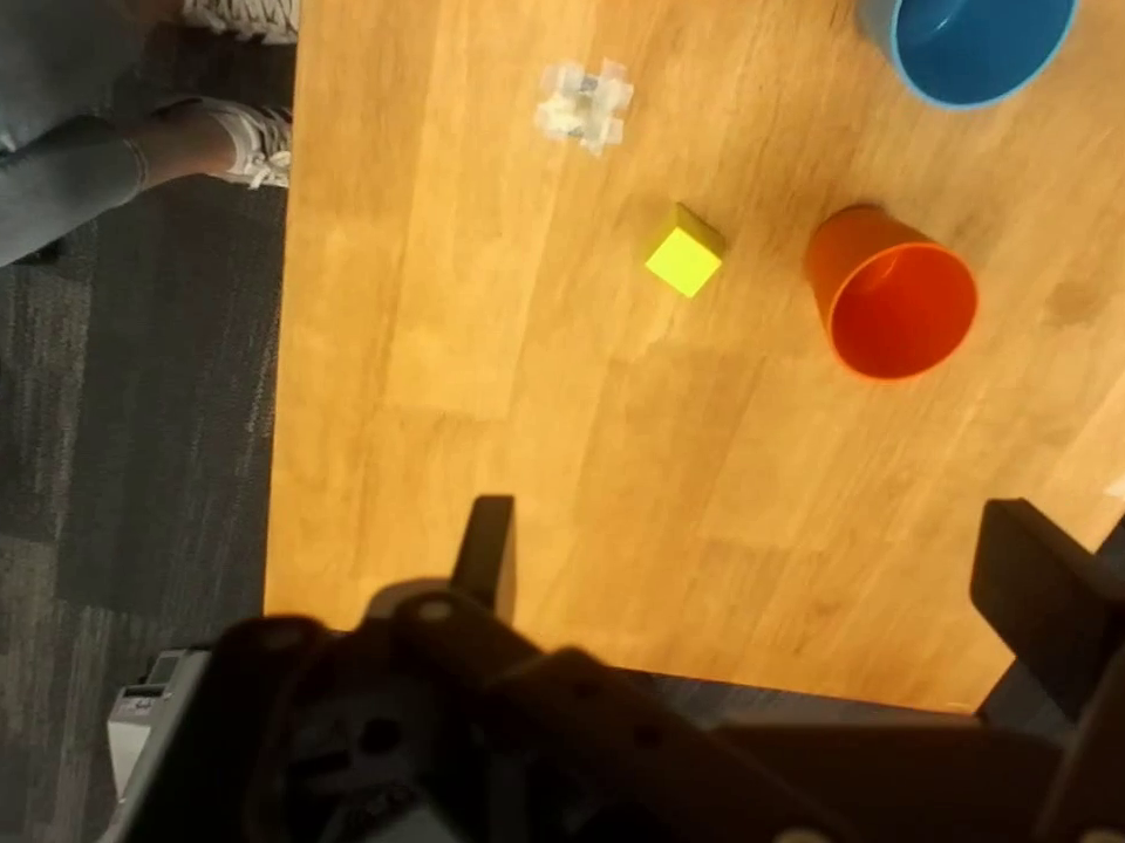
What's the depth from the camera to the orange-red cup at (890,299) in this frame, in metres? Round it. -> 0.50 metres
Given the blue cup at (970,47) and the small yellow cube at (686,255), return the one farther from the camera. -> The small yellow cube
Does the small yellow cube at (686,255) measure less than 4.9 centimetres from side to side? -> Yes
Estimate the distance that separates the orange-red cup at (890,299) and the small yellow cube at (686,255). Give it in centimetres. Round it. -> 13 centimetres
